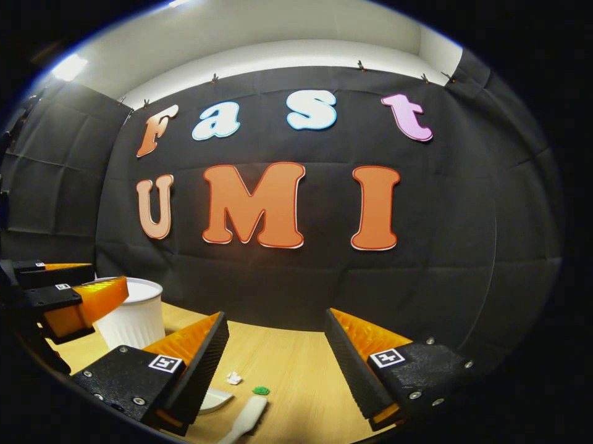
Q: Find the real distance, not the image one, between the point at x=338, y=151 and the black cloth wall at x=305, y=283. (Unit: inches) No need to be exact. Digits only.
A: 19
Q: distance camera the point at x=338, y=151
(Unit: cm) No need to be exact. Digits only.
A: 61
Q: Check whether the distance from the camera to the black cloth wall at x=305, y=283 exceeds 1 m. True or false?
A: false
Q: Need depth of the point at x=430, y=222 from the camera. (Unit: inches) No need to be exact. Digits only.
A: 22
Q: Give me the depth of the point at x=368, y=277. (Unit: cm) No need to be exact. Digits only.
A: 58
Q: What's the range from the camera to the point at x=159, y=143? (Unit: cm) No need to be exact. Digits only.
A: 72
